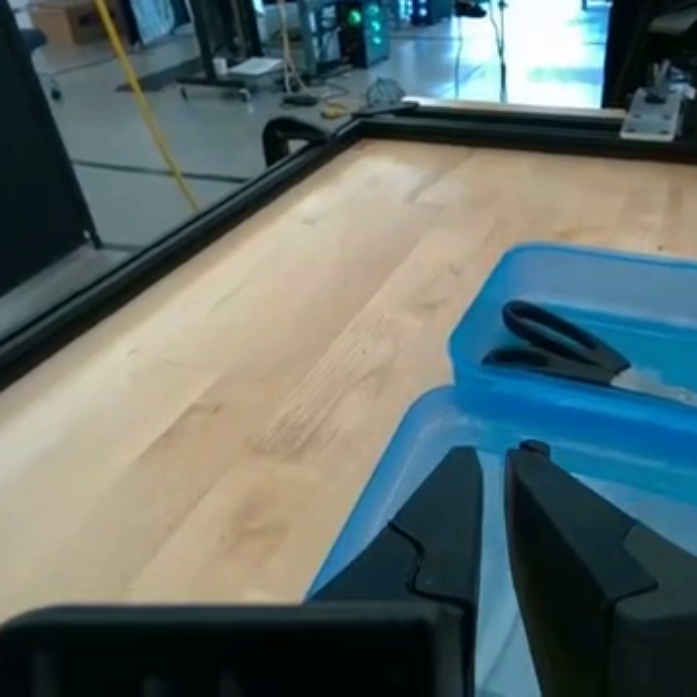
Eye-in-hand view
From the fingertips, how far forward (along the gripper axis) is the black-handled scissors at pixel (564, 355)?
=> 227 millimeters
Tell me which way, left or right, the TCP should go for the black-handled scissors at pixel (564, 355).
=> Right
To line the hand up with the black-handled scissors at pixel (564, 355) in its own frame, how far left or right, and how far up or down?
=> 65 millimeters right, 62 millimeters down
